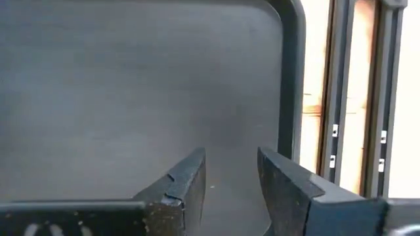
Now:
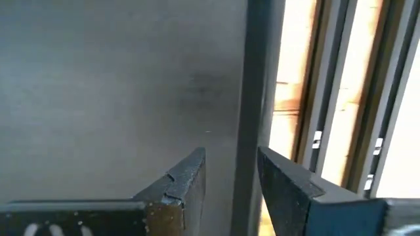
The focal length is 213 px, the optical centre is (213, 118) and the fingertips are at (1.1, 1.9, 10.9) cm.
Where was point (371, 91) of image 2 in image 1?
[373, 99]
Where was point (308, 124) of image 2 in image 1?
[327, 122]
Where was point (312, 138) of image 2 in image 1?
[331, 131]
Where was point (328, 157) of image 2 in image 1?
[346, 148]
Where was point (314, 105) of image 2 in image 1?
[330, 109]
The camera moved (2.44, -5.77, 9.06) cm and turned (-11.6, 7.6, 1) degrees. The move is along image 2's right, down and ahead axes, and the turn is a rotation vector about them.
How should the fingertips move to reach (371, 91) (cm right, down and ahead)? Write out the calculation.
Match in image 1: (373, 99)
Lens distortion: small
With the camera's turn undone = (373, 99) rotated by (11.6, -7.6, -1) degrees = (337, 55)
Disparity in y = 55 - 91 = -36 px
Pixels from centre = 55 - 118 = -63 px
Depth = (focal length · move down - pixels from centre · move ahead) / disparity = (213 · (-5.77) - (-63) · 9.06) / (-36) = (-1229.01 - (-570.78)) / (-36) = -658.23 / (-36) = 18.3 cm
Right of the camera = (x - centre x) · depth / focal length = (371 - 213) · 18.3 / 213 = 13.6 cm
Down from the camera = (y - centre y) · depth / focal length = (91 - 118) · 18.3 / 213 = -2.3 cm
From the fingertips = (right, down, depth) - fingertips = (13.6, -2.3, 18.3) - (1.1, 1.9, 10.9) = (12.5, -4.2, 7.4) cm
Between the fingers? no
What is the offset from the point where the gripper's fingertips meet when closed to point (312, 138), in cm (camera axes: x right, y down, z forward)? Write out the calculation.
Match in image 1: (331, 131)
Lens distortion: small
With the camera's turn undone = (331, 131) rotated by (11.6, -7.6, -1) degrees = (297, 86)
Disparity in y = 86 - 138 = -52 px
Pixels from centre = 86 - 118 = -32 px
Depth = (focal length · move down - pixels from centre · move ahead) / disparity = (213 · (-5.77) - (-32) · 9.06) / (-52) = (-1229.01 - (-289.92)) / (-52) = -939.09 / (-52) = 18.1 cm
Right of the camera = (x - centre x) · depth / focal length = (312 - 213) · 18.1 / 213 = 8.4 cm
Down from the camera = (y - centre y) · depth / focal length = (138 - 118) · 18.1 / 213 = 1.7 cm
From the fingertips = (right, down, depth) - fingertips = (8.4, 1.7, 18.1) - (1.1, 1.9, 10.9) = (7.3, -0.2, 7.2) cm
Between the fingers? no
